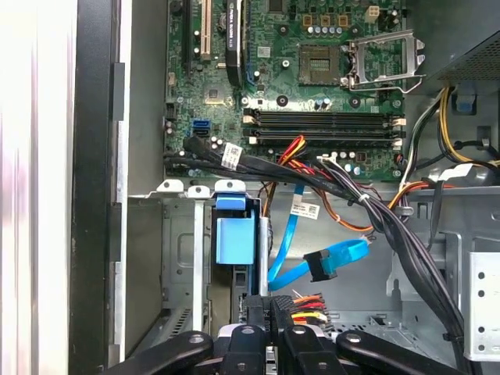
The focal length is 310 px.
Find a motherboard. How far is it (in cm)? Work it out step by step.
Position in the image: (313, 78)
Edges: (166, 90), (401, 90)
Apparent span = 401 − 166 = 235 px
Actual span ≈ 24.2 cm
Depth = focal length × actual span ÷ apparent span = 310 × 24.2 ÷ 235 = 31.9 cm
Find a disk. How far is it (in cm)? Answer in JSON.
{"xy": [233, 238], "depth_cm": 17.6}
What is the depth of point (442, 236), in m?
0.315
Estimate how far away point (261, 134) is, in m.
0.308
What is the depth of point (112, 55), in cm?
16.4
